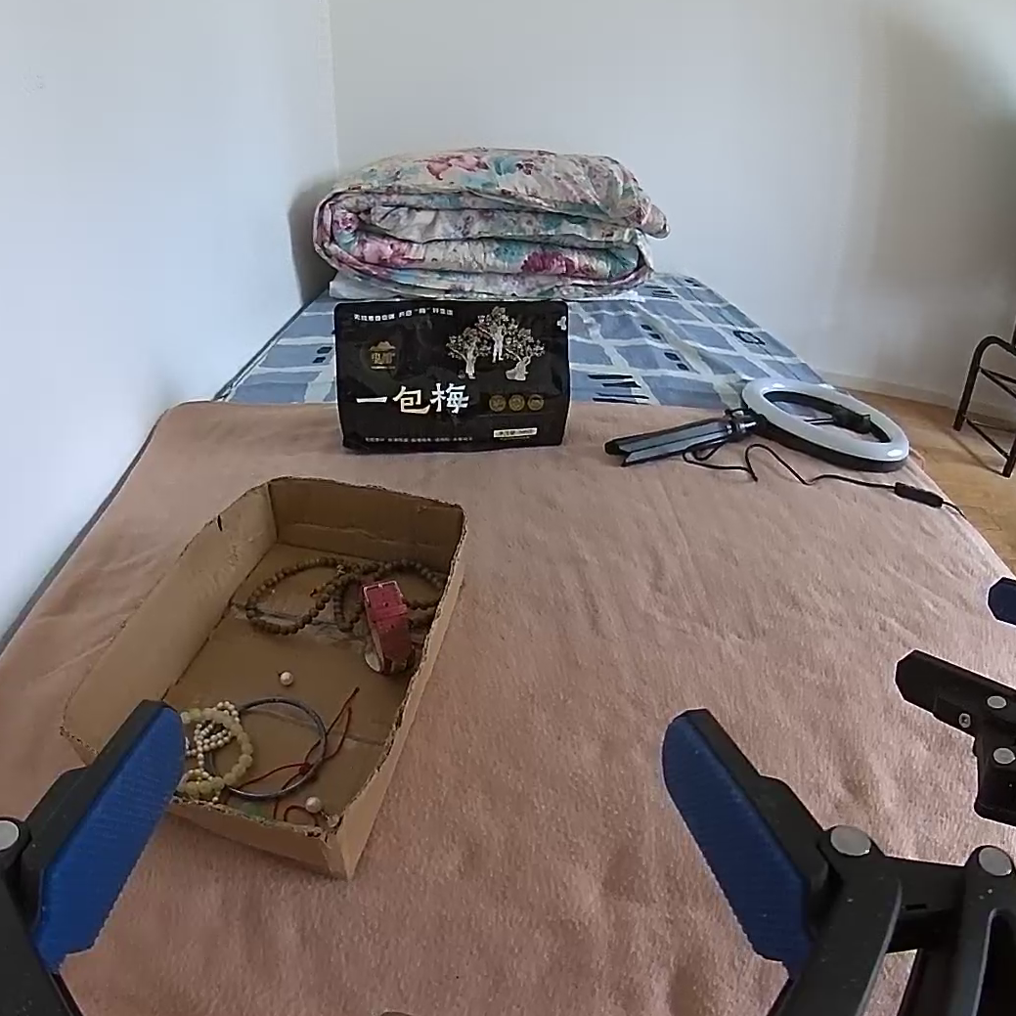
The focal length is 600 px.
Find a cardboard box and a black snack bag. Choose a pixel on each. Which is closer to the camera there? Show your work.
Cardboard box: pixel (190, 650), depth ≈ 38.5 cm
Black snack bag: pixel (428, 373), depth ≈ 58.2 cm
Depths: 38.5 < 58.2
Closer: cardboard box
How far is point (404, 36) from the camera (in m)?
1.227
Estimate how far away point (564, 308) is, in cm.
56.2
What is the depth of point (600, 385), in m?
0.796
